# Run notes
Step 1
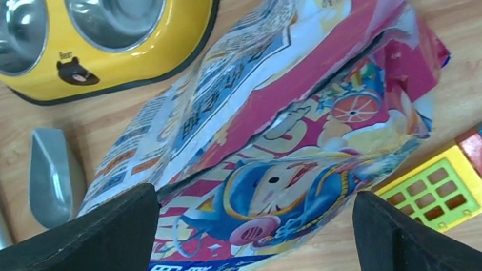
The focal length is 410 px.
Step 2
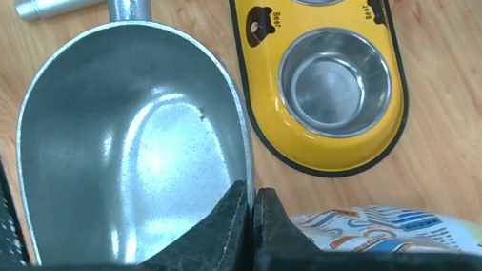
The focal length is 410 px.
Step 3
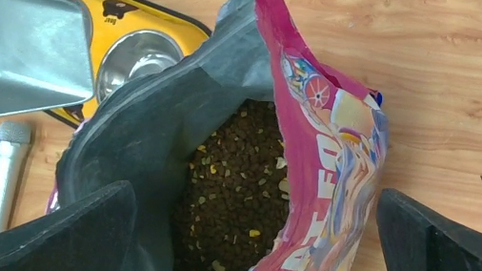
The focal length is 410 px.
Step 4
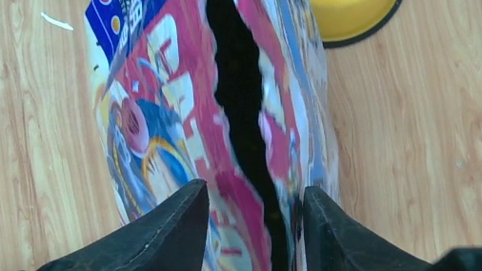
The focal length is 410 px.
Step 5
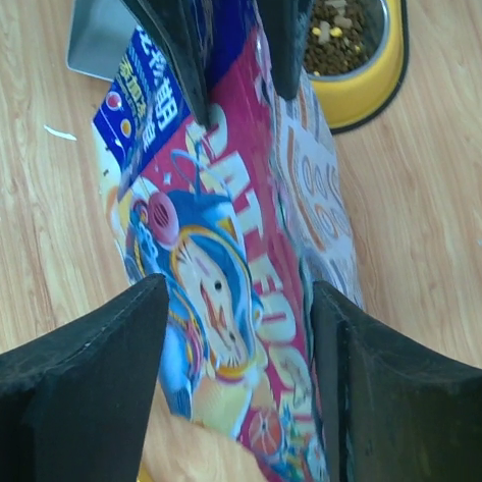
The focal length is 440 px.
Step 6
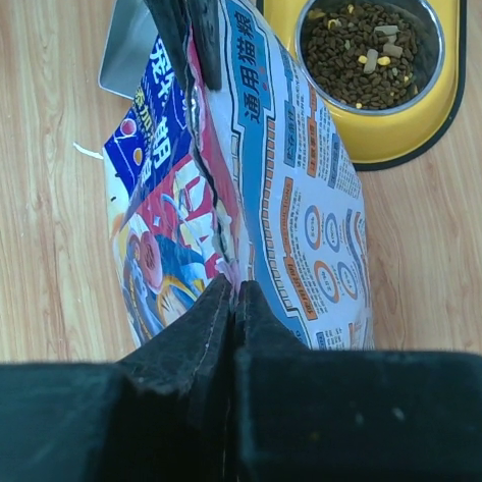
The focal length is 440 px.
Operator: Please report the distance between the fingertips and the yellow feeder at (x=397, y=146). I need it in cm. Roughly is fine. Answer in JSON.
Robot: {"estimate_cm": 32}
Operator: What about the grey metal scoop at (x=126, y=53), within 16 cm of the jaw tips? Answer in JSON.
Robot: {"estimate": false}
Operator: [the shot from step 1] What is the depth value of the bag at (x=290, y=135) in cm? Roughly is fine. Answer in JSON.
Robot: {"estimate_cm": 18}
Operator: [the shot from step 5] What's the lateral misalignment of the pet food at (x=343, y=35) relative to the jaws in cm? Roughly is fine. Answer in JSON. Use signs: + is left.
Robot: {"left_cm": -10}
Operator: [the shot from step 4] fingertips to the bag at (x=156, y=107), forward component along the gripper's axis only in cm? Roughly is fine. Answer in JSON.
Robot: {"estimate_cm": 5}
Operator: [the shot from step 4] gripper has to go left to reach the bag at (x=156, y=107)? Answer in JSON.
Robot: {"estimate": true}
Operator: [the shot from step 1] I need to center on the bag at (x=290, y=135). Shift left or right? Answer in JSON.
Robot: {"estimate": "right"}
